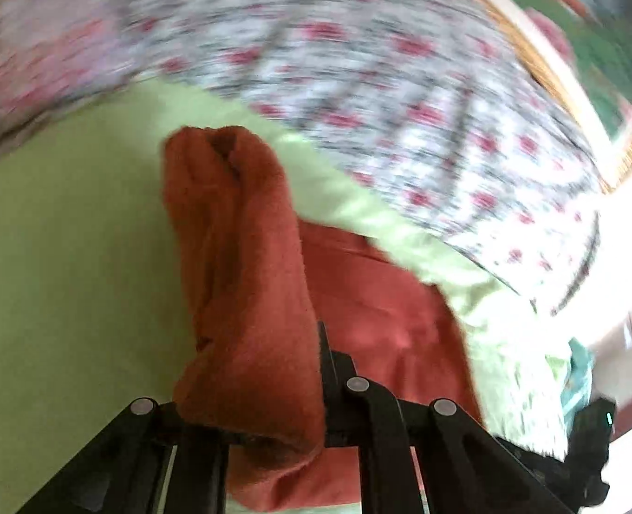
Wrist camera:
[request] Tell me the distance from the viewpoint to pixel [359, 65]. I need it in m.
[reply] I'd say 0.314 m.
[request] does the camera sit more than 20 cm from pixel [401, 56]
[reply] Yes.
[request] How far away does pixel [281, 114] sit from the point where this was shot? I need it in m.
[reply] Its depth is about 0.383 m.
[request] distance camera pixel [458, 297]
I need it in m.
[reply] Estimated at 0.457 m.
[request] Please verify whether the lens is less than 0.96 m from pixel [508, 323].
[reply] Yes.
